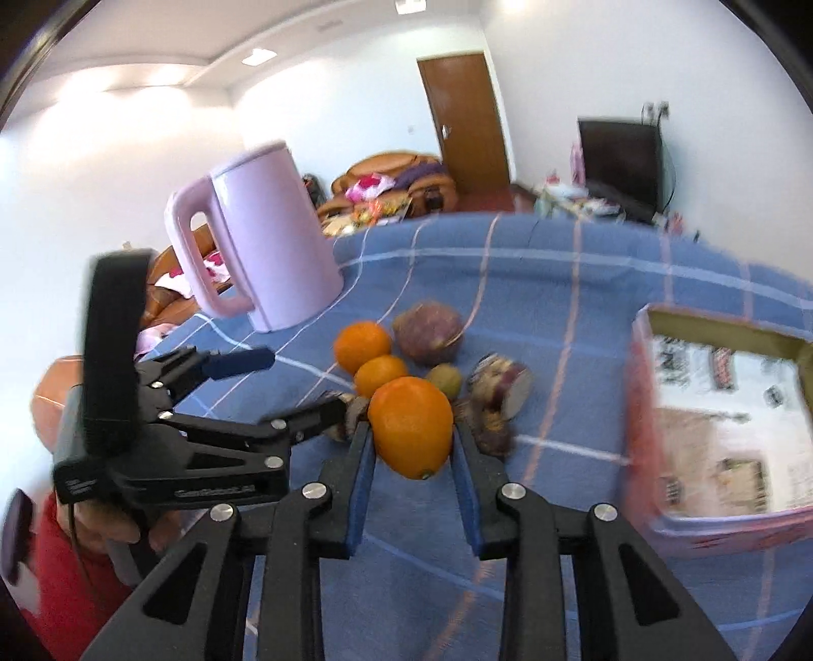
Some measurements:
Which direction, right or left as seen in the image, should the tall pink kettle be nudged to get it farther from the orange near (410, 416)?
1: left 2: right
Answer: 1
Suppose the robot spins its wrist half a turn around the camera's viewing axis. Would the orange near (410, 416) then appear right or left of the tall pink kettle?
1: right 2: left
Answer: 2
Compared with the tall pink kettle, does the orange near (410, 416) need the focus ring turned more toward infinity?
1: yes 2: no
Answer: 2
